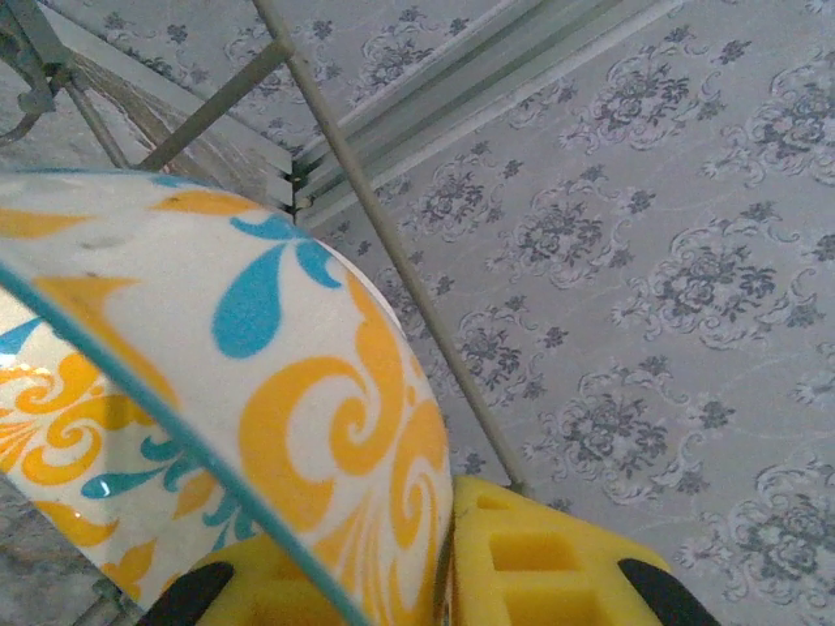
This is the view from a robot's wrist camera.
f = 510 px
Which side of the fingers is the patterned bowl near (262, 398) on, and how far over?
Best guess: 1.7 centimetres to the left.
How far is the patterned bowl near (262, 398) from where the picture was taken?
It's roughly 5.2 centimetres from the lens.
